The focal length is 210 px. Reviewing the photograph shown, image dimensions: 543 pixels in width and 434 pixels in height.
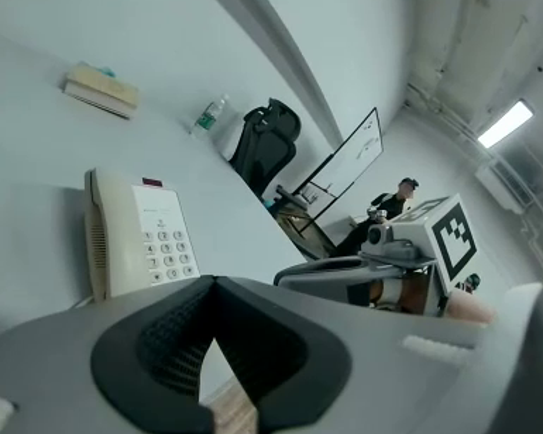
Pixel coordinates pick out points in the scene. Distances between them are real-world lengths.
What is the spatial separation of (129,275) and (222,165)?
699 millimetres

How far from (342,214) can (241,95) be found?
3382 mm

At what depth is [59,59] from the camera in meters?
0.385

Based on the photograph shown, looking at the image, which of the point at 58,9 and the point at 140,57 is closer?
the point at 58,9

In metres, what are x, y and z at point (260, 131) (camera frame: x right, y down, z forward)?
(-0.040, -0.386, 0.925)

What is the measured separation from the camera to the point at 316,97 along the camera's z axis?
1.840 meters

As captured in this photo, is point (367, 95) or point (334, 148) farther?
point (334, 148)

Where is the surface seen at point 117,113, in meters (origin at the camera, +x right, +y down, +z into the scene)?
(-0.431, -0.293, 0.454)

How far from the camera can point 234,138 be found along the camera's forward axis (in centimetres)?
152.5

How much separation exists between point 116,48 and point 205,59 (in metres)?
0.486

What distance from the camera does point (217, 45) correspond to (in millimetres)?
894

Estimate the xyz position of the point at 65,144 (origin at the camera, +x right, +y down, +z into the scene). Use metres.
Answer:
(-0.382, -0.127, 0.263)

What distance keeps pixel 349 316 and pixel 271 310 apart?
0.027 meters

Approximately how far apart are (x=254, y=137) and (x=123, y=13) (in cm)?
79.6

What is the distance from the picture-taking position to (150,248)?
0.249m

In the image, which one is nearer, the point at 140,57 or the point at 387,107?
the point at 140,57

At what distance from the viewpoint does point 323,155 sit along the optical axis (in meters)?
2.894

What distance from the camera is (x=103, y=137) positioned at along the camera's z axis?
0.368m

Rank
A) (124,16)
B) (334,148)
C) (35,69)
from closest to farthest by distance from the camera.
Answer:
(35,69)
(124,16)
(334,148)

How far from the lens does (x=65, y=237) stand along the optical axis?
195 mm

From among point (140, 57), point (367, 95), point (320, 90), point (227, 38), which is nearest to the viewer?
point (140, 57)

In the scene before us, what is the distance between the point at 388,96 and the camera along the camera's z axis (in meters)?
2.823

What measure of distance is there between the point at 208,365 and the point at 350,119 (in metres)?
2.735
